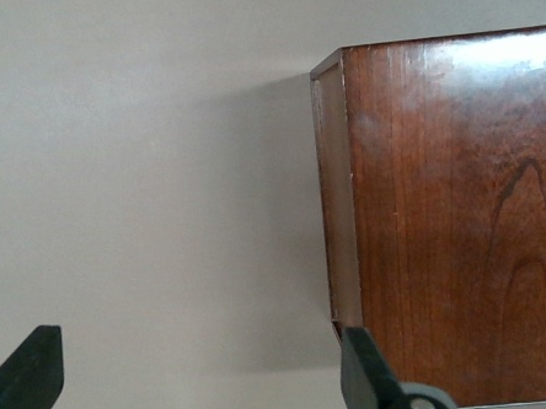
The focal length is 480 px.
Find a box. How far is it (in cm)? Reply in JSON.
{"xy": [474, 216], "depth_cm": 42.3}
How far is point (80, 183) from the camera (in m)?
0.648
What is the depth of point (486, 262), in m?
0.427
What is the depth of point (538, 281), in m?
0.427
